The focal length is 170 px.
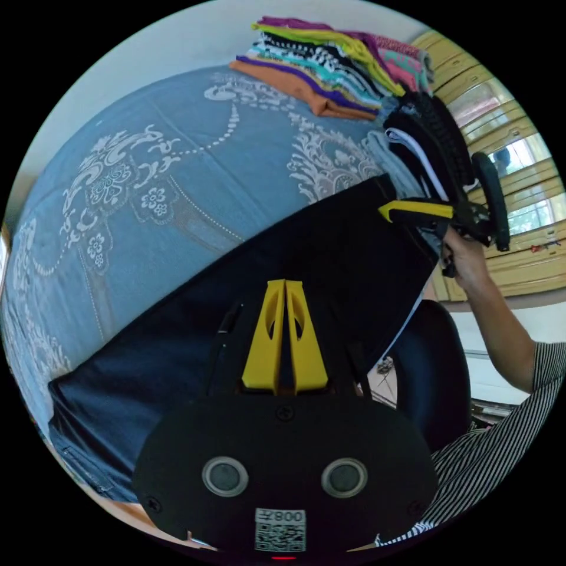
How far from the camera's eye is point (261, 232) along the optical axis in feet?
1.007

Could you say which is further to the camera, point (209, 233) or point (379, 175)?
point (379, 175)

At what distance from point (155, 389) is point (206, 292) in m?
0.216

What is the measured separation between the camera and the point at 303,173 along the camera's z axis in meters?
0.348

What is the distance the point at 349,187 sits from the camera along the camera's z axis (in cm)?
38.0

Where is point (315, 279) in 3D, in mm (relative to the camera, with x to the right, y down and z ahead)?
(59, -17, 321)

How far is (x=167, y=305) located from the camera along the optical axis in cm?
24.9

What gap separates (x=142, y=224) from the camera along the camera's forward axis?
243 millimetres

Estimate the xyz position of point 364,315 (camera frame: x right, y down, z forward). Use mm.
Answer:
(176, 61, 341)

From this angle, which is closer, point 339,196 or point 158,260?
point 158,260

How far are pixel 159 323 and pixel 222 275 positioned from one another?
0.147 meters

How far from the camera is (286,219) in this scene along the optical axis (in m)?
0.323

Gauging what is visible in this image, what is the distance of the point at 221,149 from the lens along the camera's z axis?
0.297 meters

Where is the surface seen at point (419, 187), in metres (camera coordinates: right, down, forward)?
(0.461, -0.345, 0.389)

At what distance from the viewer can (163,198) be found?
0.843 ft

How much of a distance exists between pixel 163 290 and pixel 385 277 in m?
0.487

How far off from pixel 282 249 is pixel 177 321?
9.19 inches

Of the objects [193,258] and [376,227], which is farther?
[376,227]

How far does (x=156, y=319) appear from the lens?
240 millimetres

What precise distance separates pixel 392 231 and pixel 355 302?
258mm

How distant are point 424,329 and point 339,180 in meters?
0.481
